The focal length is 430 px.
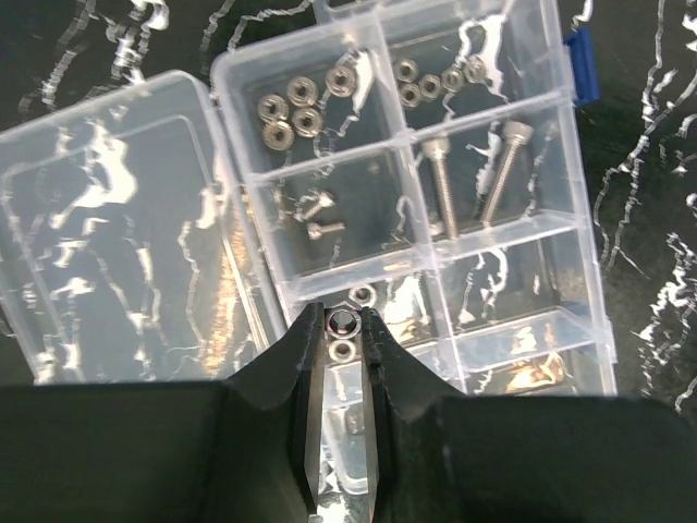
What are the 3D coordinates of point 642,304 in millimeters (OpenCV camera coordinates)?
(153, 20, 220)

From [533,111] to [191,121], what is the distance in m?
0.157

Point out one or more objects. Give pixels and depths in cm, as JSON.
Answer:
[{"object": "open organiser box", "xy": [582, 251], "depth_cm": 17.6}]

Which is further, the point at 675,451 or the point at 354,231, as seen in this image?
the point at 354,231

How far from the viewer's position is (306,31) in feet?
0.535

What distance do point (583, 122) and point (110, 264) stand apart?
0.243 metres

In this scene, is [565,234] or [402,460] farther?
[565,234]

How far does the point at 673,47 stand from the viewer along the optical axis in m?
0.195

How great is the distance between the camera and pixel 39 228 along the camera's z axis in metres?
0.211

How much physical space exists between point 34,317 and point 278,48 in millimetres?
185

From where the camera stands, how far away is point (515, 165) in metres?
0.205

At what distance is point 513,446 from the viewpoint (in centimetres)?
3.2

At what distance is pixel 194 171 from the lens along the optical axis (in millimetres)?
205

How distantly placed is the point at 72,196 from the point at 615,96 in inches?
10.52

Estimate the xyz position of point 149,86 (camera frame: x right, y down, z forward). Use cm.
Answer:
(-9.4, -8.4, 19.7)

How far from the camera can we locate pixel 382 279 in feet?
0.684

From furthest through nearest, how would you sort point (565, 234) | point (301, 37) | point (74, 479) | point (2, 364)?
point (2, 364), point (565, 234), point (301, 37), point (74, 479)

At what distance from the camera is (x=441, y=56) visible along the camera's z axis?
0.195m
